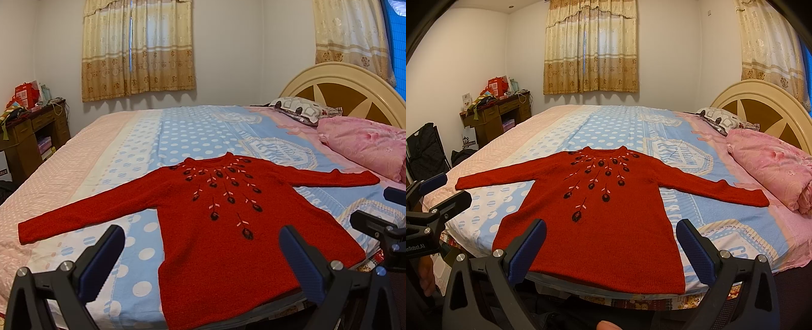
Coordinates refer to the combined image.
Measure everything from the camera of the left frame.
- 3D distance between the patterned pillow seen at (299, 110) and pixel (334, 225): 1110 mm
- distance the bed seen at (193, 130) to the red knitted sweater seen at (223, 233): 683 mm
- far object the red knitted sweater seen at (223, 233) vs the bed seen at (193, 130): the bed
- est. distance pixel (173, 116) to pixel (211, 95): 1281 mm
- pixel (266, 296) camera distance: 193 mm
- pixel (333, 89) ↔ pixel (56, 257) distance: 1762 mm
